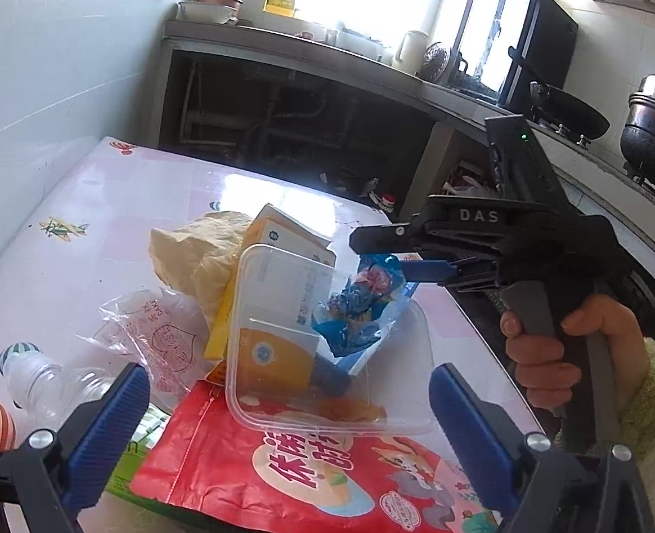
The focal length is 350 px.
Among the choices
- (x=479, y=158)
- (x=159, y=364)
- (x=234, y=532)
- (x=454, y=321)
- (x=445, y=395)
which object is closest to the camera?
(x=445, y=395)

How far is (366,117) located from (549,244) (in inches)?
58.13

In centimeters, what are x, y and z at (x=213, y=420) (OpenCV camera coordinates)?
(-6.1, 8.4, 16.9)

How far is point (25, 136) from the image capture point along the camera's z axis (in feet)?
0.969

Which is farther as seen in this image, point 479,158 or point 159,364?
point 479,158

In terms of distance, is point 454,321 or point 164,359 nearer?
point 164,359

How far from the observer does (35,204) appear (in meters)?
0.362

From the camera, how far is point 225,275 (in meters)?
0.255

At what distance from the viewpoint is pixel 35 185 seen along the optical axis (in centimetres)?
35.1

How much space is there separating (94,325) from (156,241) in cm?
9.3

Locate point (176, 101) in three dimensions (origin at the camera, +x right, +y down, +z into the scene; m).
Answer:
(-0.611, -0.702, 1.236)

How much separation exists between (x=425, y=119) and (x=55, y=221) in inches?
53.85

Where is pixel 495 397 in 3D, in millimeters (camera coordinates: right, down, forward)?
(191, 142, 335)

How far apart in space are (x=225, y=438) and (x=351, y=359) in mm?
137

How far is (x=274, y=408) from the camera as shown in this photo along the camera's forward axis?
214 millimetres

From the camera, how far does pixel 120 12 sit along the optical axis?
18.47 inches

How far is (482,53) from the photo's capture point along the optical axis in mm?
1549

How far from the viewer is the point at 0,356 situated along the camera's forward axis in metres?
0.173

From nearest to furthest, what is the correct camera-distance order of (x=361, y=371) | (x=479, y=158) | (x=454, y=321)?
1. (x=361, y=371)
2. (x=454, y=321)
3. (x=479, y=158)

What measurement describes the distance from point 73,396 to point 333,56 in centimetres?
122.6

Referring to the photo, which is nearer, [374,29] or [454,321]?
[454,321]

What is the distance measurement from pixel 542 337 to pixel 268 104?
1.481 metres

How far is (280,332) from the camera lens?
241 mm
